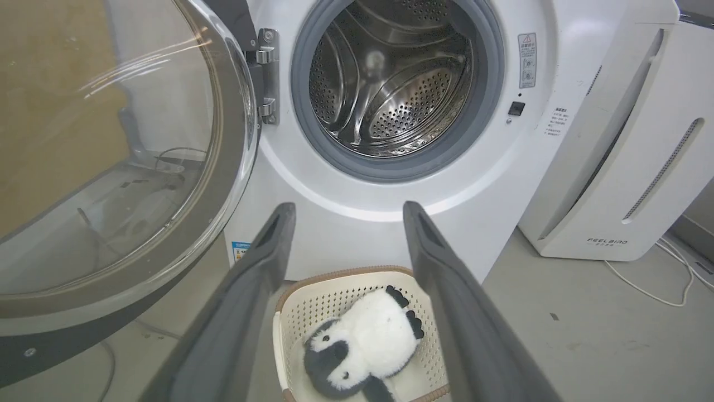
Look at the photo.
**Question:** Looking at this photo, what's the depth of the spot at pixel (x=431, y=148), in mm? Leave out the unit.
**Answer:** 513

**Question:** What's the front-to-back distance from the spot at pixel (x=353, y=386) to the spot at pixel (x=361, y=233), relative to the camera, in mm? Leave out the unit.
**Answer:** 120

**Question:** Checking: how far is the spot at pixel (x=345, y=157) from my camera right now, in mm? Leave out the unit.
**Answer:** 501

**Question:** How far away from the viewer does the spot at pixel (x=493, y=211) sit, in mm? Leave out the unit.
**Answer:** 544

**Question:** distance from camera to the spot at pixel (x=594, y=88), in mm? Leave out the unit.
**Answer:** 693

